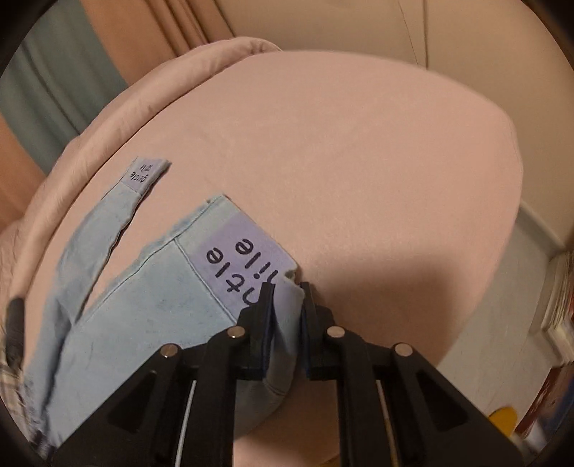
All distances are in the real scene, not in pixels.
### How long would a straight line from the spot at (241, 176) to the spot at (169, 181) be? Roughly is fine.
approx. 4 in

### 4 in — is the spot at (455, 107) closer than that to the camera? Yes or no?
no

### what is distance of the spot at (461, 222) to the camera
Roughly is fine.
approx. 4 in

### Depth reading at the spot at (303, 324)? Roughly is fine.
approx. 3 in

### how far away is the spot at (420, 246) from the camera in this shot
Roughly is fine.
approx. 4 in

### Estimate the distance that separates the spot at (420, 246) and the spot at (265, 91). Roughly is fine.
approx. 12 in

